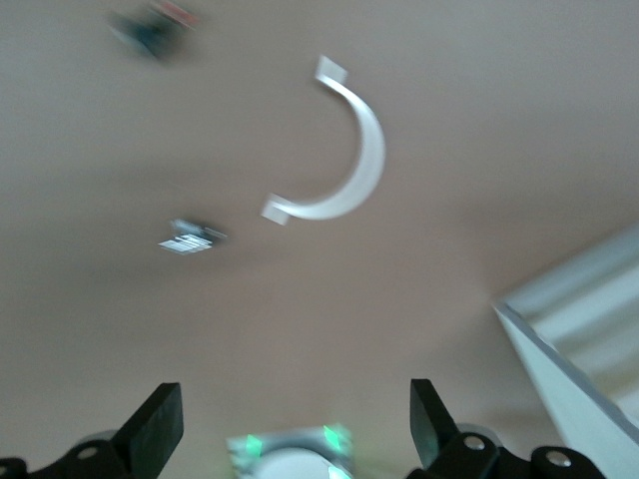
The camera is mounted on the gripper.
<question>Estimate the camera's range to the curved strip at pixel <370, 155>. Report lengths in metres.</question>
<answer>About 0.466 m from the camera.</answer>
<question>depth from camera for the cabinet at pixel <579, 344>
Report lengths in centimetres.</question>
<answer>That's 46.5 cm.</answer>
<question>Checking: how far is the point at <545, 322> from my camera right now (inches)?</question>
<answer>19.9 in from the camera.</answer>
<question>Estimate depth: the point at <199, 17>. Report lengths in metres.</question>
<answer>The point at <199, 17> sits about 0.407 m away.</answer>
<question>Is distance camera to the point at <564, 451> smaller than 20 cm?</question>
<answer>yep</answer>
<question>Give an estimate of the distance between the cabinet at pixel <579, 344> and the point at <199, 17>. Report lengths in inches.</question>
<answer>~22.6 in</answer>
